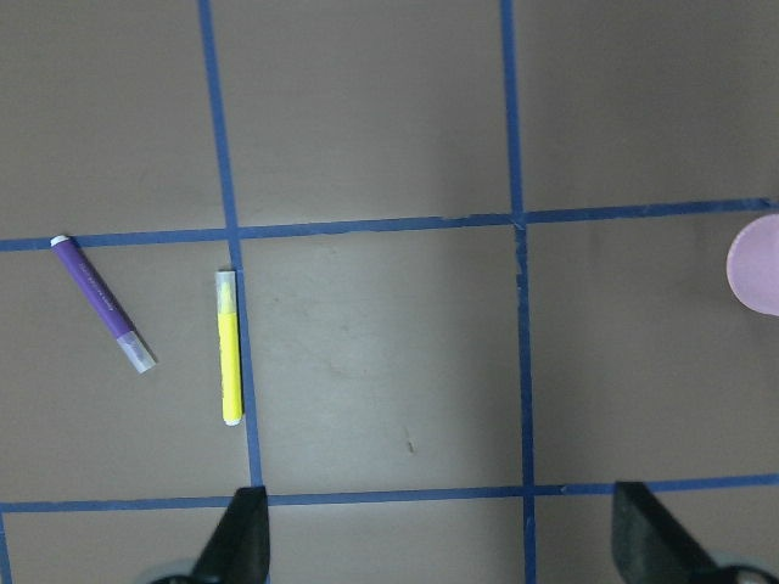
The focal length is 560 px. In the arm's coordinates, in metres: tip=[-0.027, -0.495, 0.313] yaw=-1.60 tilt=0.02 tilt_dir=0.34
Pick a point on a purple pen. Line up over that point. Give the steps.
Purple pen: pixel (79, 268)
Where the gripper would land: (413, 326)
Gap right in the image ≈ -0.280 m
Gap up in the image ≈ 0.055 m
Image right, in the arm's axes = (cos(yaw), sin(yaw)) = (cos(-1.60), sin(-1.60)) = (-0.029, -1.000)
Image up, in the arm's axes = (-sin(yaw), cos(yaw)) = (1.000, -0.029)
Move = gap right × image right + gap up × image up = -0.280 × (-0.029, -1.000) + 0.055 × (1.000, -0.029) = (0.063, 0.278) m
New position = tip + move = (-0.027, -0.495) + (0.063, 0.278) = (0.036, -0.217) m
Length of the move = √(0.063² + 0.278²) = 0.285 m
Already lined up (within 0.02 m)? 0.285 ≥ 0.02, so no
